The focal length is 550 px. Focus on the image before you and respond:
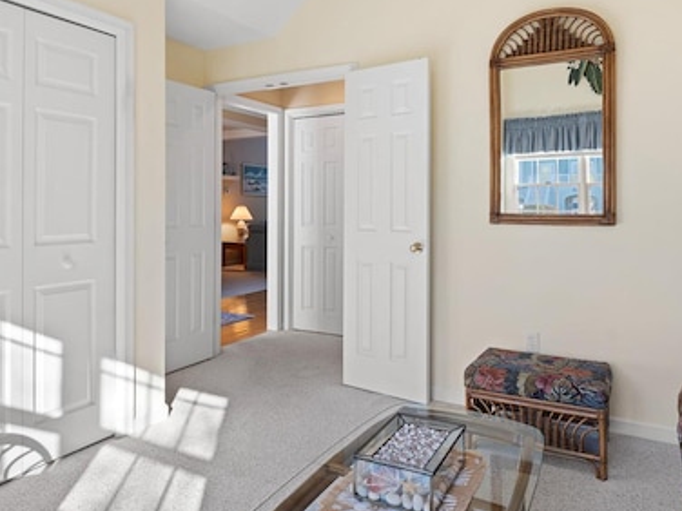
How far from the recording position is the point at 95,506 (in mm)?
2354

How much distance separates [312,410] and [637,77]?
258 cm

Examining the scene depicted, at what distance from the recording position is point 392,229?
347 centimetres

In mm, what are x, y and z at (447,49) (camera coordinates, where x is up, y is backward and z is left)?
(1281, -3282, -658)

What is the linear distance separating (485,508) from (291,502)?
55 cm

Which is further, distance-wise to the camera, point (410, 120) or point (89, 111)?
point (410, 120)

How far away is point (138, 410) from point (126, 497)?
76 cm

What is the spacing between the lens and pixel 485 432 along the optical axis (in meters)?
2.10

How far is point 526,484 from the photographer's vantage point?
5.76 feet

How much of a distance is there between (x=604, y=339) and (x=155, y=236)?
254 centimetres

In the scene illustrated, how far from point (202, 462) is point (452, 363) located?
5.14 ft

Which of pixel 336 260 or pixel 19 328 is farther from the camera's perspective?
pixel 336 260

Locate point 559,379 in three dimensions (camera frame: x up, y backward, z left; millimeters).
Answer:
(-566, -2657, -1023)

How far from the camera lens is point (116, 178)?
9.51 ft

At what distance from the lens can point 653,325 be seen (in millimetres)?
2898

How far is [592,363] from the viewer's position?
2.91 metres

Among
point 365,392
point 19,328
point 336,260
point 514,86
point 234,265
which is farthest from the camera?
point 234,265

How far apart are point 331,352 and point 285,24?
259 cm

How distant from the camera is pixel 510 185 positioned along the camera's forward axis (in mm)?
3171

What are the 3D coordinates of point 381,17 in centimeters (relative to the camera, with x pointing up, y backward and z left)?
(158, -348, -27)

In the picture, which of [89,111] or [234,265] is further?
[234,265]

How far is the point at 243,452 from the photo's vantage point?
111 inches

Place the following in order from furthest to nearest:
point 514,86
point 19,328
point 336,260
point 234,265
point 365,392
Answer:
point 234,265, point 336,260, point 365,392, point 514,86, point 19,328
